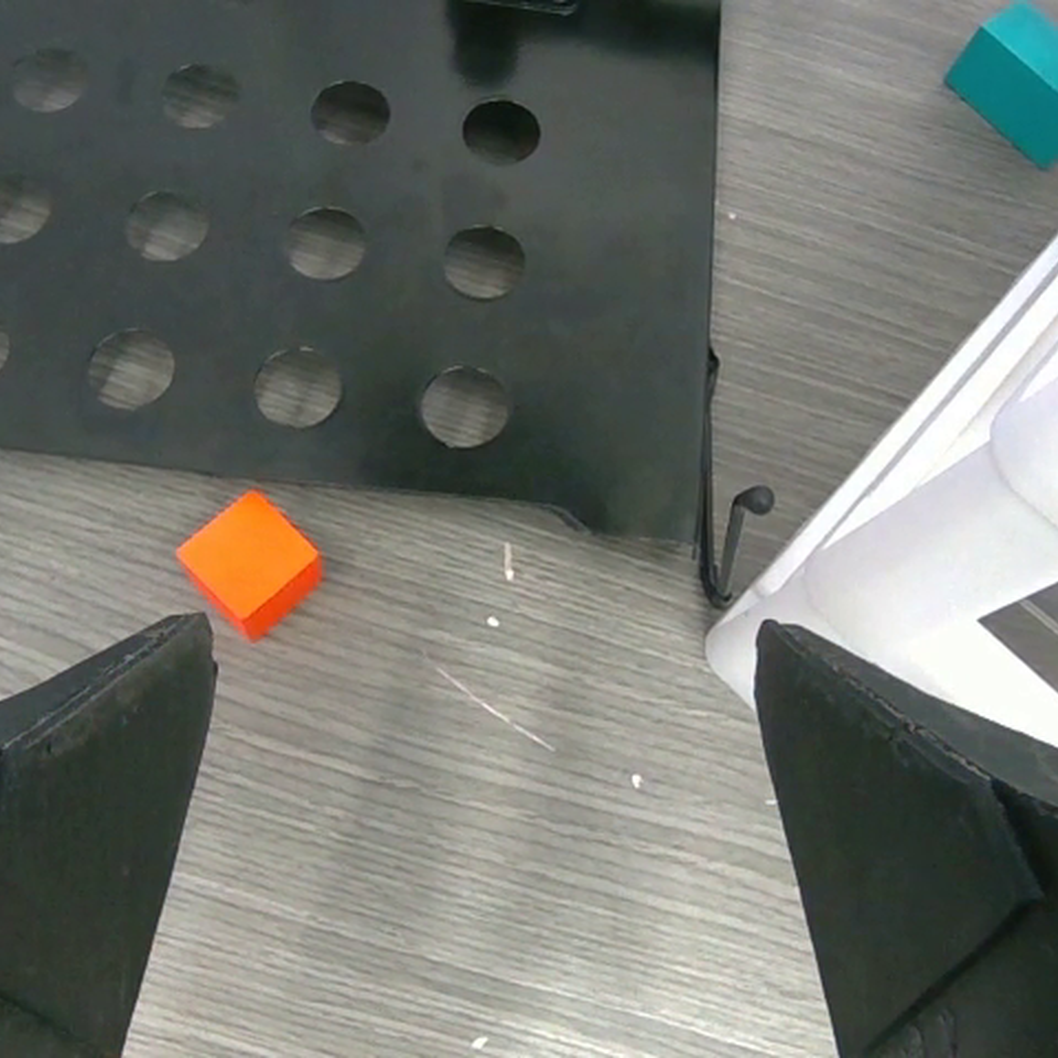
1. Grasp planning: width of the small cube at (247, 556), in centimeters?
Around 2.6 cm.
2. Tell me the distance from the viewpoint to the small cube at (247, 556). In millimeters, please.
Around 231 mm.
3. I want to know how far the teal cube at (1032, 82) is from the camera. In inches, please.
Around 12.6 in.
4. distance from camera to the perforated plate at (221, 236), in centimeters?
Around 27.9 cm.
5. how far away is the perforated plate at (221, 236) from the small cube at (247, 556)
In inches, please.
Around 4.2 in.
